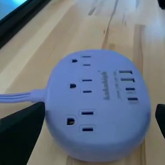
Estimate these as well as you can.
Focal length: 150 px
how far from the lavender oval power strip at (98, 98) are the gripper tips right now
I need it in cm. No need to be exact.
1
